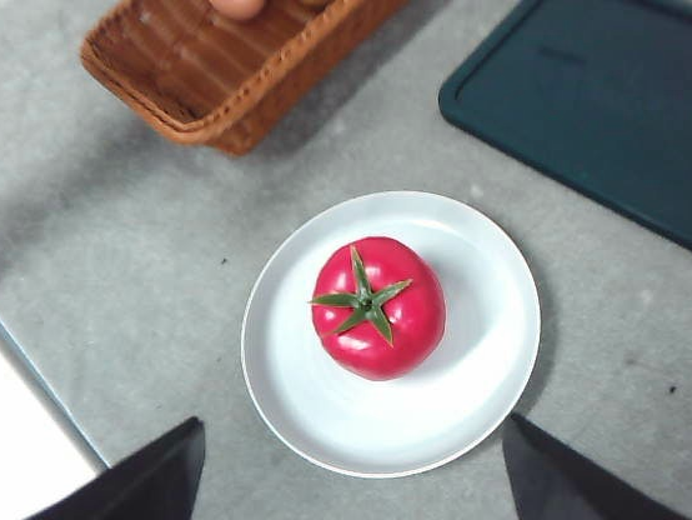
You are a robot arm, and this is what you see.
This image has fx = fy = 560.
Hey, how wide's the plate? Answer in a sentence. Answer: The real-world width of the plate is close to 18.4 centimetres.
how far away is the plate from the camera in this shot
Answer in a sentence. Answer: As far as I can tell, the plate is 32.6 centimetres from the camera.
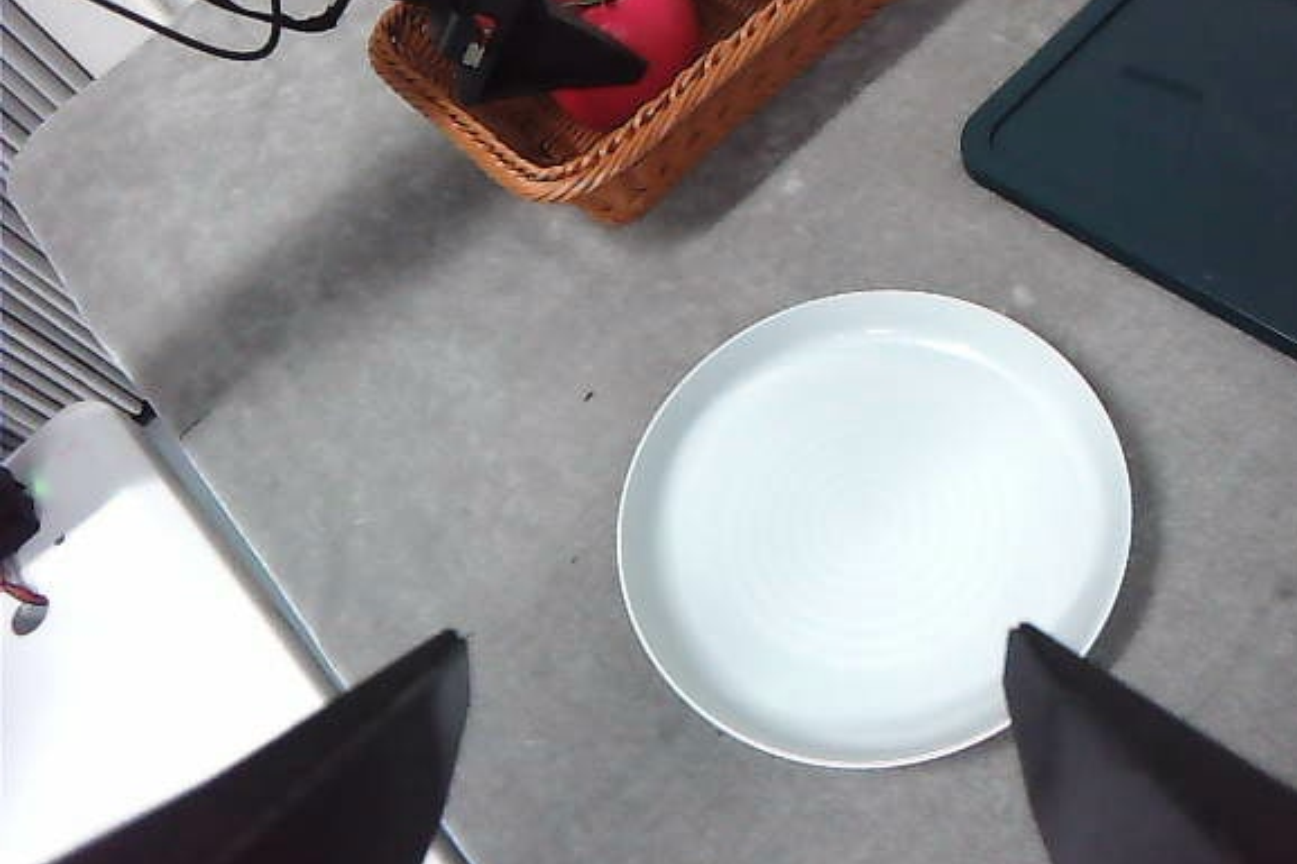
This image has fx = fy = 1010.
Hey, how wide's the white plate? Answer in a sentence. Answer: The real-world width of the white plate is close to 18.4 centimetres.
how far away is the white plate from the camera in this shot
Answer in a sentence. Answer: As far as I can tell, the white plate is 38.6 centimetres from the camera.
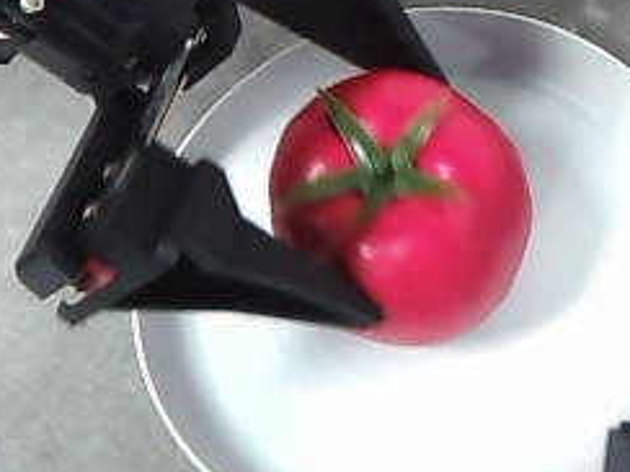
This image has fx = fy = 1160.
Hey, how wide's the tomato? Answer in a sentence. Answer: The real-world width of the tomato is close to 7.7 centimetres.
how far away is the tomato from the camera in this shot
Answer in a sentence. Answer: As far as I can tell, the tomato is 30.7 centimetres from the camera.
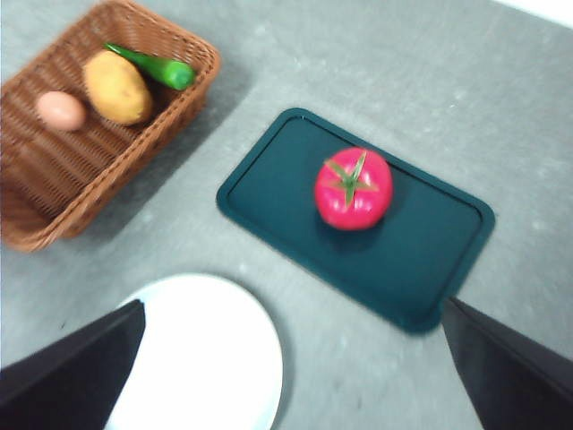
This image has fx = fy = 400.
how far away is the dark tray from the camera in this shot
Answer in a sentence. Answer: As far as I can tell, the dark tray is 40.5 centimetres from the camera.
